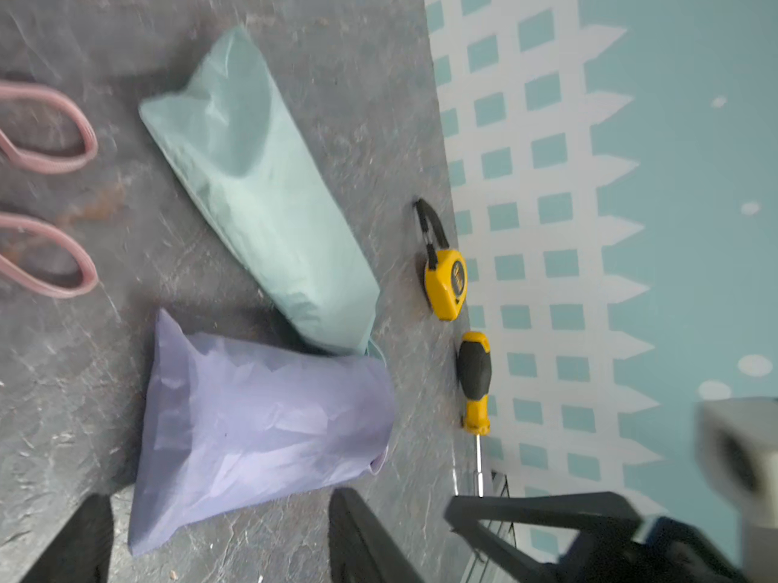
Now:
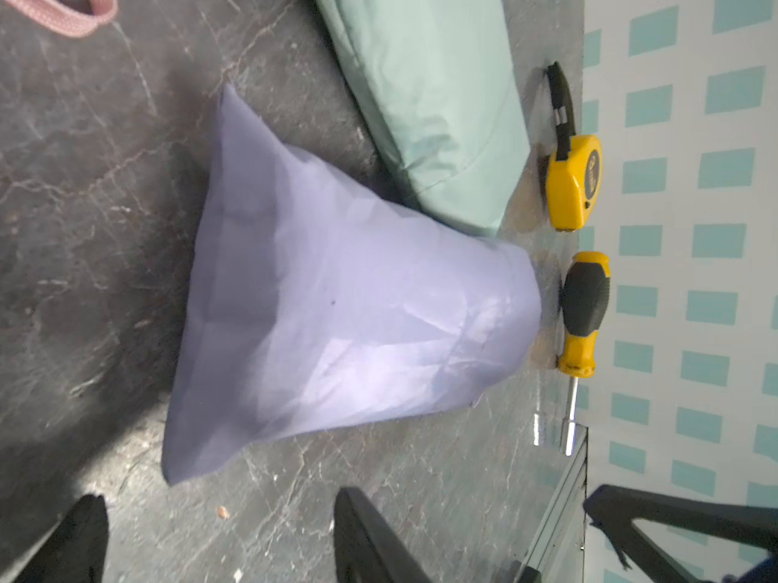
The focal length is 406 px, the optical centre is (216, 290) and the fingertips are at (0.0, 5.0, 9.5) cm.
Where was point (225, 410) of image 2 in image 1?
[164, 506]
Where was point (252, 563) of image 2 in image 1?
out of view
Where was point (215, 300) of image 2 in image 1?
[157, 438]
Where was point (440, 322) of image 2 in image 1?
[308, 429]
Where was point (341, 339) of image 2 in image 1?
[233, 454]
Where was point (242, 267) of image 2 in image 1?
[171, 418]
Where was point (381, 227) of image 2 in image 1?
[258, 380]
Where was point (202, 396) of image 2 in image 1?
[151, 498]
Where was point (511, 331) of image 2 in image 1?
[371, 423]
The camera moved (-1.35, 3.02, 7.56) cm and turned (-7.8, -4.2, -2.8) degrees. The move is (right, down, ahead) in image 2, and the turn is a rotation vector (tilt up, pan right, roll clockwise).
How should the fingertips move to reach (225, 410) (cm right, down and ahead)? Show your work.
Match in image 1: (164, 506)
Lens distortion: small
Corrected for the turn = (164, 506) rotated by (7.8, 4.2, 2.8) degrees = (188, 436)
Parallax in x = 188 − 225 = -37 px
Pixels from centre = 188 − 216 = -28 px
Depth = (focal length × move right − pixels from centre × move ahead) ÷ parallax = (406 × (-1.35) − (-28) × 7.56) ÷ (-37) = (-548.1 − (-211.68)) ÷ (-37) = -336.42 ÷ (-37) = 9.1 cm
Right of the camera ≈ 0.2 cm
Down from the camera ≈ 2.5 cm
Offset = (right, down, depth) − fingertips = (0.2, 2.5, 9.1) − (0.0, 5.0, 9.5) = (0.2, -2.5, -0.4) cm
If I closed now, would that point be between the fingertips? no
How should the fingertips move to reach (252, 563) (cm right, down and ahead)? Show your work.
Match in image 1: out of view, so can't triangulate
Estimated depth ≈ 14.4 cm
Right of the camera ≈ 1.3 cm
Down from the camera ≈ 9.1 cm
Offset = (right, down, depth) − fingertips = (1.3, 9.1, 14.4) − (0.0, 5.0, 9.5) = (1.3, 4.1, 4.9) cm
If I closed now, would that point be between the fingertips? no
